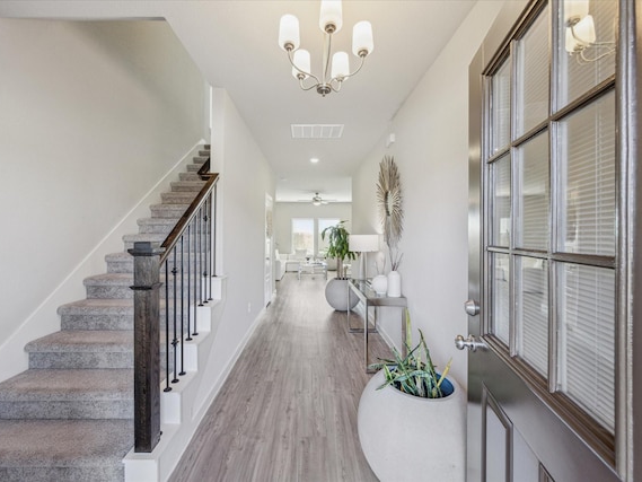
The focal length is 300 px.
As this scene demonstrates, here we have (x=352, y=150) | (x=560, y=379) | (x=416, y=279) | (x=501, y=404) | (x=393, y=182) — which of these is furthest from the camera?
(x=352, y=150)

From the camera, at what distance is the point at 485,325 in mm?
1035

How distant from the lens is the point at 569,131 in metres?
0.68

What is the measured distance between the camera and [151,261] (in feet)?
4.71

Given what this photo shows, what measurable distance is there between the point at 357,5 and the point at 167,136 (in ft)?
9.78

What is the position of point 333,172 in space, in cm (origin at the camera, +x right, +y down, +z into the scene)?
(25, -142, 613)

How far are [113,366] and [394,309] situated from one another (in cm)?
264

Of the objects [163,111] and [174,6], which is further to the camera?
[163,111]

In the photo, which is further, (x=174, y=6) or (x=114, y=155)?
(x=114, y=155)

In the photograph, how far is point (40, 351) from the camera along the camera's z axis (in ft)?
6.16

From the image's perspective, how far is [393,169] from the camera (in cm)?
326

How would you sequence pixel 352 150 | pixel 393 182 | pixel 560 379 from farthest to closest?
pixel 352 150 → pixel 393 182 → pixel 560 379

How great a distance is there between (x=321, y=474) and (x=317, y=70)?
278 cm

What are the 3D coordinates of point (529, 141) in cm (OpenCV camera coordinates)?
(56, -26, 81)

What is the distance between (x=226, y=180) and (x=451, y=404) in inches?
94.8

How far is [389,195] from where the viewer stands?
11.1 ft

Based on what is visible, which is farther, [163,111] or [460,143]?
[163,111]

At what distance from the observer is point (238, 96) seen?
9.11 feet

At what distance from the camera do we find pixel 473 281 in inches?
43.8

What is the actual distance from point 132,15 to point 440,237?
2409 mm

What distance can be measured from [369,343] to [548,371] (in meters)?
3.03

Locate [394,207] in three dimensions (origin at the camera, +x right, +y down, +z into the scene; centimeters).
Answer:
(78, -36, 319)

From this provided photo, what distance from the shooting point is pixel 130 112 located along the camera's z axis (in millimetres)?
2923
